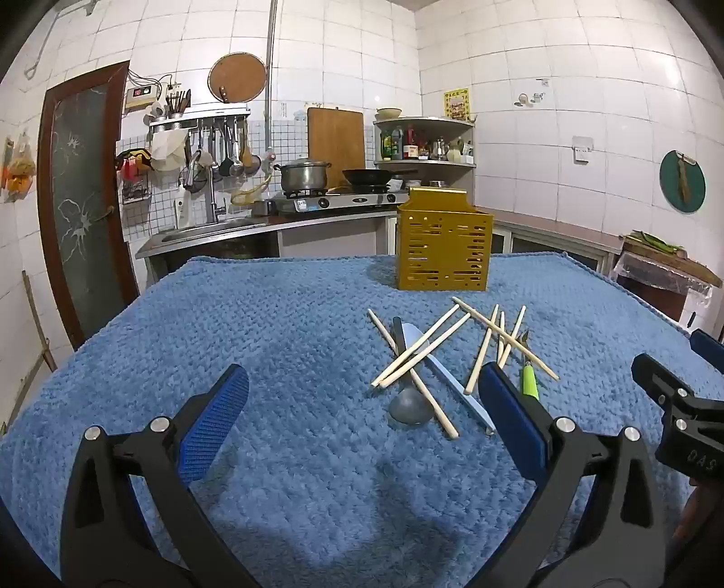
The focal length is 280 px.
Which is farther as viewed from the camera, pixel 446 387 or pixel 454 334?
pixel 454 334

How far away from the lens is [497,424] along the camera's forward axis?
0.086 metres

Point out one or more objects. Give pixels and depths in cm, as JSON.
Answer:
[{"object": "blue towel", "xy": [226, 316], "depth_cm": 35.8}, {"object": "grey spoon", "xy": [409, 402], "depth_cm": 21.8}]

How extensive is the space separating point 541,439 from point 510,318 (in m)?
0.329

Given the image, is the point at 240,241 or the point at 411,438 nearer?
the point at 411,438

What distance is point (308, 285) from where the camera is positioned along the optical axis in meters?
0.468

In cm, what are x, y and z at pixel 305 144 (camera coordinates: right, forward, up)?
(-36.2, 160.0, 92.2)

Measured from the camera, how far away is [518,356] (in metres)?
0.272

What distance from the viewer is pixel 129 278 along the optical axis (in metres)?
1.189

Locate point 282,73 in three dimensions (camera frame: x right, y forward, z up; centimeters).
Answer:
(-50.6, 133.7, 136.3)

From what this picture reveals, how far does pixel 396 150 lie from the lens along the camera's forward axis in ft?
6.077

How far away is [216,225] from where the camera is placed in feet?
4.159

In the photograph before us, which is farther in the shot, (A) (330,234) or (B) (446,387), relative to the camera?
(A) (330,234)

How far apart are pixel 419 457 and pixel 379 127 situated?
214.1cm

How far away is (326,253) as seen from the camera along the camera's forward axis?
4.422 feet

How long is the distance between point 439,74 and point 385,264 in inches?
85.28

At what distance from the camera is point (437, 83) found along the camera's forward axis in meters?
1.798

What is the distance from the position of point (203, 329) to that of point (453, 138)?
2.112m
